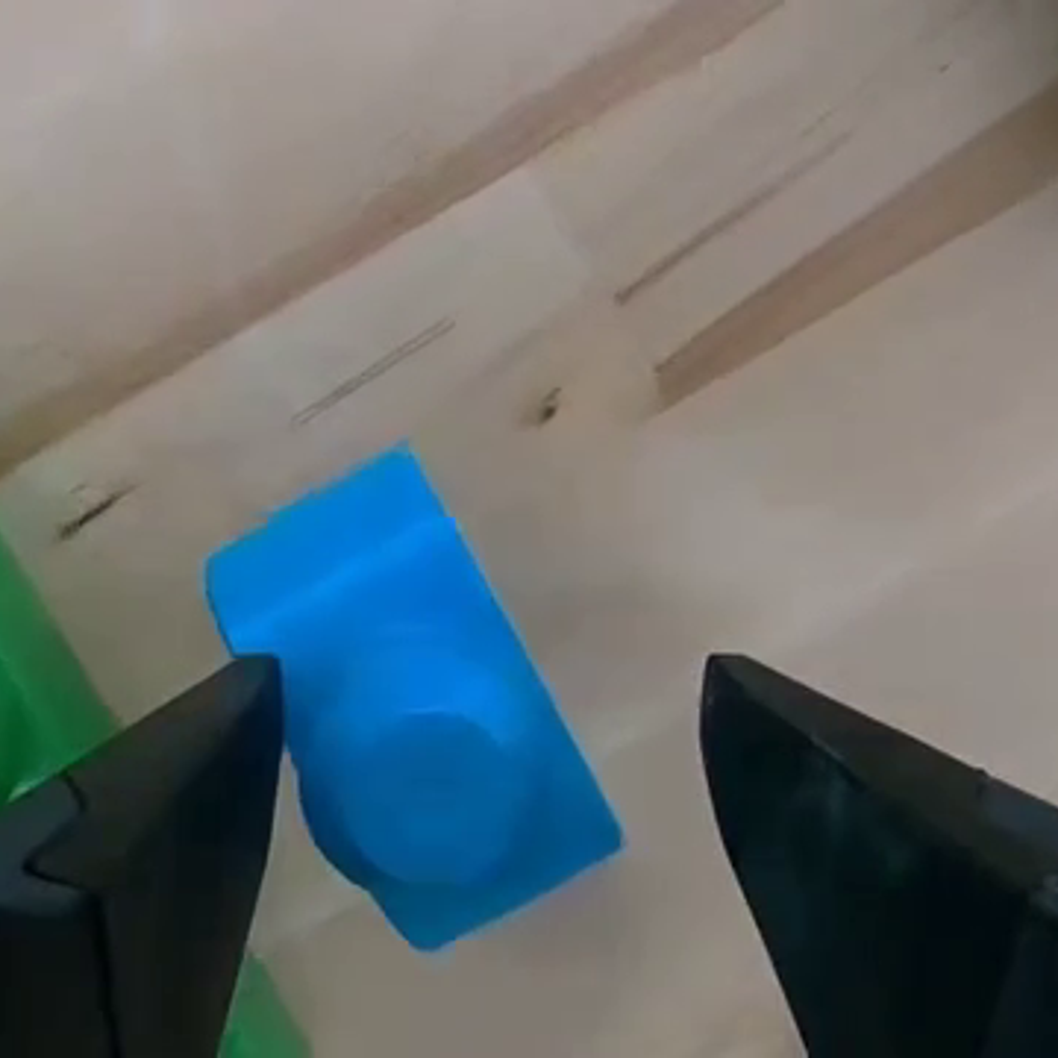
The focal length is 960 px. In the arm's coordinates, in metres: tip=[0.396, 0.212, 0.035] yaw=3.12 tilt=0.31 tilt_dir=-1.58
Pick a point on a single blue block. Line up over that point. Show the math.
Single blue block: at (415, 715)
Spot straight below the gripper: (502, 703)
Gap right in the image ~ -0.010 m
Gap up in the image ~ 0.002 m
Image right, in the arm's axes = (cos(yaw), sin(yaw)) = (cos(3.12), sin(3.12)) = (-1.000, 0.022)
Image up, in the arm's axes = (-sin(yaw), cos(yaw)) = (-0.022, -1.000)
Move = gap right * image right + gap up * image up = -0.010 * (-1.000, 0.022) + 0.002 * (-0.022, -1.000) = (0.010, -0.002) m
Target = tip + move = (0.396, 0.212) + (0.010, -0.002) = (0.406, 0.210) m
Length of the move = sqrt(0.010**2 + (-0.002)**2) = 0.010 m
Lined up before the move (within 0.02 m)? 0.010 < 0.02, so yes
